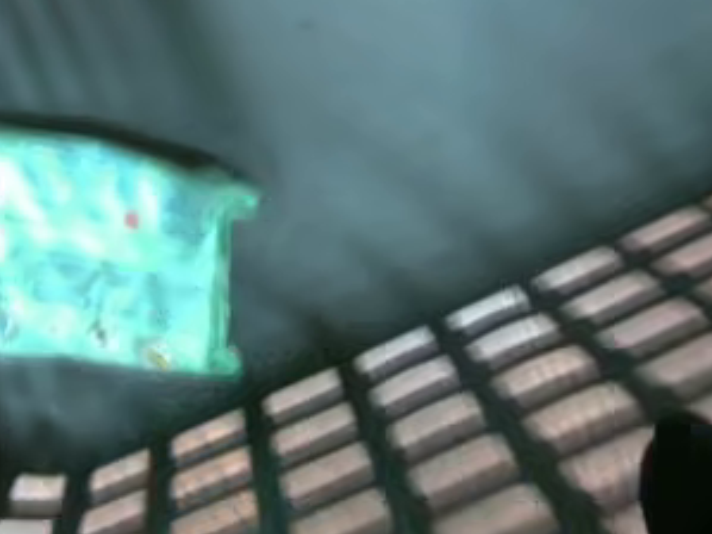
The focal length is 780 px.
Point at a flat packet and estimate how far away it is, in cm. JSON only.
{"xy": [75, 249], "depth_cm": 25.8}
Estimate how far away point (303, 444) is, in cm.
24.6
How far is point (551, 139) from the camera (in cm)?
29.7
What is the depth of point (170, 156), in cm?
28.1
